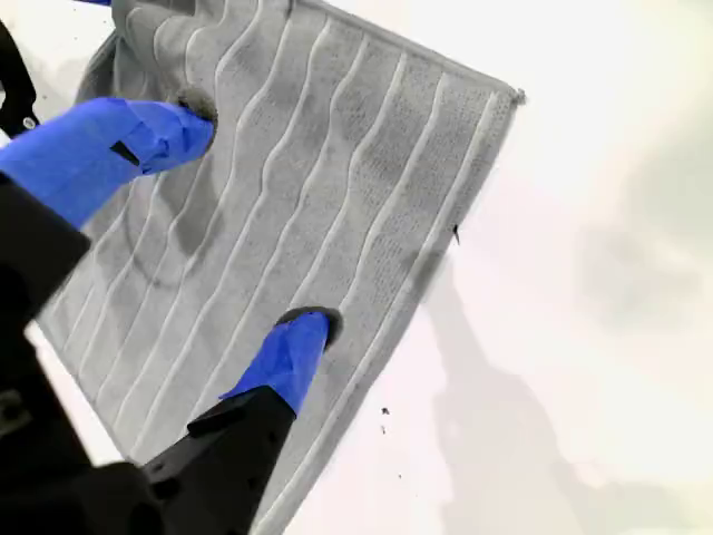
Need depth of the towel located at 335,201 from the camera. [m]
0.229 metres
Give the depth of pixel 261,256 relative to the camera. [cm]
25.4 centimetres
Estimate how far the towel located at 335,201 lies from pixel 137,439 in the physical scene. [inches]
7.6 inches
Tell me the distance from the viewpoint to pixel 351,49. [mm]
228 millimetres
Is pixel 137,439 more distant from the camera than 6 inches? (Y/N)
Y
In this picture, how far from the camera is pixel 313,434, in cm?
23.7 centimetres
